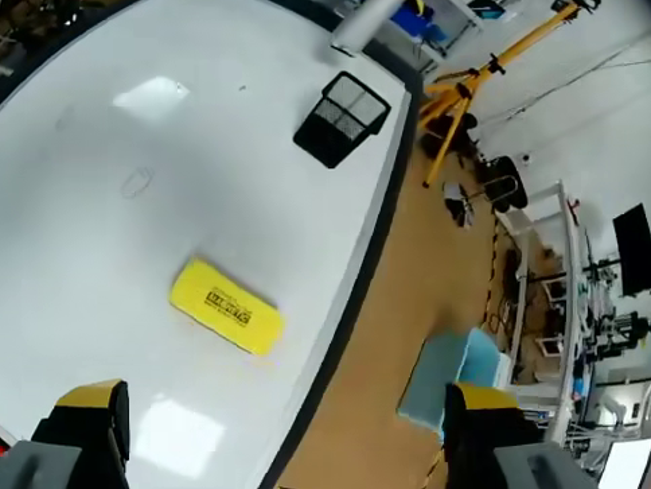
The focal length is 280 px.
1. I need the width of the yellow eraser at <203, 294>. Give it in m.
roughly 0.048 metres
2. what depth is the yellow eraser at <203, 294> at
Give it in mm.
roughly 253 millimetres
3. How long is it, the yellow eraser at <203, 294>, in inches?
roughly 4.3 inches
